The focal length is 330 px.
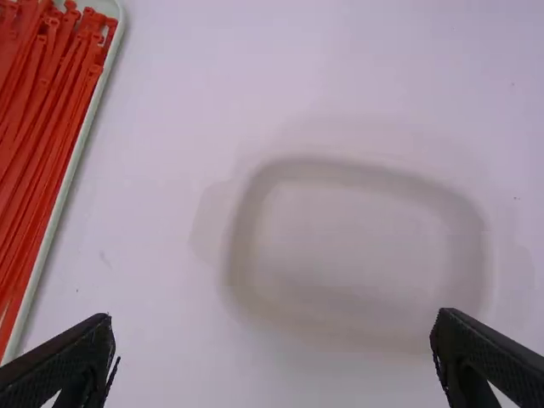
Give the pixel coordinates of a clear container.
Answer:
(357, 246)

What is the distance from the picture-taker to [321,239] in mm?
273

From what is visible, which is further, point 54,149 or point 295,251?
point 54,149

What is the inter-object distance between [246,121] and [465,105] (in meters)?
0.195

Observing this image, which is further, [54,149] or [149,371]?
[54,149]

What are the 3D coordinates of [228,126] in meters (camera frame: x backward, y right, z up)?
(-0.301, -0.040, 0.074)

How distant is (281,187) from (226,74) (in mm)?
123

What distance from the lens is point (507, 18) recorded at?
31.1 centimetres

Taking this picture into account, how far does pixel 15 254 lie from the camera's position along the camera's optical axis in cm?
27.9

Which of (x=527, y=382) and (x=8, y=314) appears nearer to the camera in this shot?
(x=527, y=382)

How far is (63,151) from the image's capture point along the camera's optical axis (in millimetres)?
295

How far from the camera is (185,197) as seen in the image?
0.289 metres

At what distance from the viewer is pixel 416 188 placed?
27.7 cm

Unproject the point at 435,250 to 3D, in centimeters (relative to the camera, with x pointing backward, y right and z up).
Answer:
(-26.6, 13.0, -3.4)

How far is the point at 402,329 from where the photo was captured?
0.836 ft

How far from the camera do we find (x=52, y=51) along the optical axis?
0.314 m

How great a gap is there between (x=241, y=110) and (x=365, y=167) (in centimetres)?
12.2

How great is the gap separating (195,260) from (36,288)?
136 millimetres
